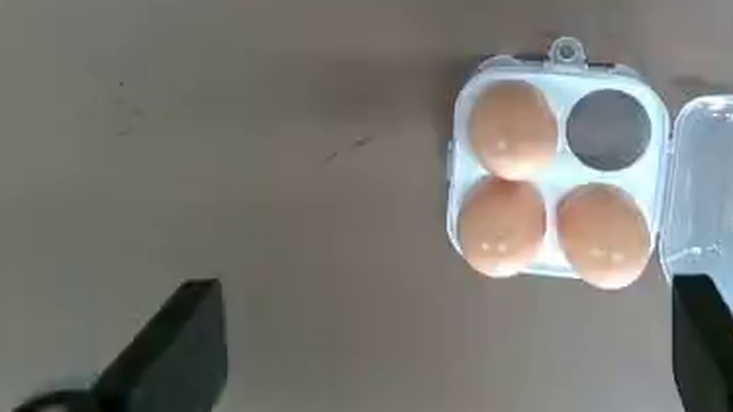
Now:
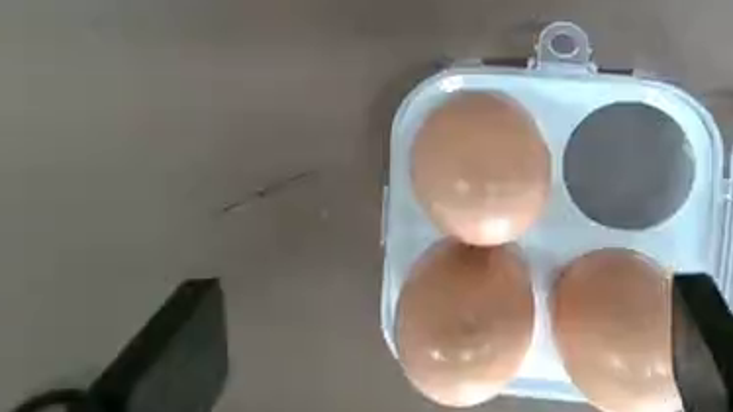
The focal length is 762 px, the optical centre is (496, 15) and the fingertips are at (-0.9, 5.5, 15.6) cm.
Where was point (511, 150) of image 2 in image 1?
[532, 120]
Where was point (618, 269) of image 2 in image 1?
[599, 196]
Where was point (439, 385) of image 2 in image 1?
[486, 265]
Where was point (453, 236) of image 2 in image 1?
[494, 174]
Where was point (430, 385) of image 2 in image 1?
[479, 264]
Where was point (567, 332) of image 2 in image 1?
[566, 233]
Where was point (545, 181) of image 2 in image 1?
[554, 139]
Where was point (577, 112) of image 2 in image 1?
[575, 95]
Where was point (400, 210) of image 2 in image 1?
[461, 158]
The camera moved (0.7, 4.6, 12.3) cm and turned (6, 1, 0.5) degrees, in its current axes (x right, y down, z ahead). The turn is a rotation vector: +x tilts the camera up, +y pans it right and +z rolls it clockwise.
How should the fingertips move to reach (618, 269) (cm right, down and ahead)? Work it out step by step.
Match in image 1: (599, 196)
Lens distortion: small
Without the rotation = (599, 196) rotated by (-6, -1, -0.5) degrees = (590, 281)
Disparity in x = 590 - 618 = -28 px
Pixels from centre = 590 - 496 = 94 px
Depth = (focal length * move right - pixels from centre * move ahead) / disparity = (762 * 0.7 - 94 * 12.3) / (-28) = (533.4 - 1156.2) / (-28) = -622.8 / (-28) = 22.2 cm
Right of the camera = (x - centre x) * depth / focal length = (618 - 496) * 22.2 / 762 = 3.6 cm
Down from the camera = (y - centre y) * depth / focal length = (269 - 15) * 22.2 / 762 = 7.4 cm
From the fingertips = (right, down, depth) - fingertips = (3.6, 7.4, 22.2) - (-0.9, 5.5, 15.6) = (4.5, 1.9, 6.6) cm
Is that point where the fingertips would close? no
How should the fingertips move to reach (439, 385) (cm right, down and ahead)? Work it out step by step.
Match in image 1: (486, 265)
Lens distortion: small
Without the rotation = (486, 265) rotated by (-6, -1, -0.5) degrees = (475, 357)
Disparity in x = 475 - 439 = 36 px
Pixels from centre = 475 - 496 = -21 px
Depth = (focal length * move right - pixels from centre * move ahead) / disparity = (762 * 0.7 - (-21) * 12.3) / 36 = (533.4 - (-258.3)) / 36 = 791.7 / 36 = 22.0 cm
Right of the camera = (x - centre x) * depth / focal length = (439 - 496) * 22.0 / 762 = -1.6 cm
Down from the camera = (y - centre y) * depth / focal length = (385 - 15) * 22.0 / 762 = 10.7 cm
From the fingertips = (right, down, depth) - fingertips = (-1.6, 10.7, 22.0) - (-0.9, 5.5, 15.6) = (-0.7, 5.2, 6.4) cm
Is that point where the fingertips would close? no
